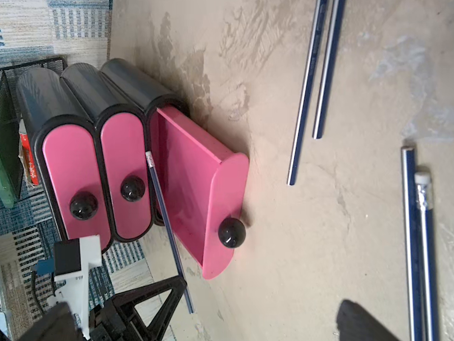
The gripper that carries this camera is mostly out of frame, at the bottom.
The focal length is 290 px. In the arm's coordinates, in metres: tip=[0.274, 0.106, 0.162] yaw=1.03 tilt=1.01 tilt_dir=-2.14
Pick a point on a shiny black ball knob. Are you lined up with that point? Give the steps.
Shiny black ball knob: pixel (231, 229)
Going straight down, the gripper lands at: (424, 192)
Gap right in the image ≈ -0.145 m
Gap up in the image ≈ -0.110 m
Image right, in the arm's axes = (cos(yaw), sin(yaw)) = (cos(1.03), sin(1.03)) = (0.515, 0.857)
Image up, in the arm's axes = (-sin(yaw), cos(yaw)) = (-0.857, 0.515)
Move = gap right × image right + gap up × image up = -0.145 × (0.515, 0.857) + (-0.110) × (-0.857, 0.515) = (0.020, -0.181) m
New position = tip + move = (0.274, 0.106) + (0.020, -0.181) = (0.294, -0.075) m
Distance to move = √(0.020² + (-0.181)²) = 0.182 m
Lined up (within 0.02 m)? 0.182 ≥ 0.02, so no
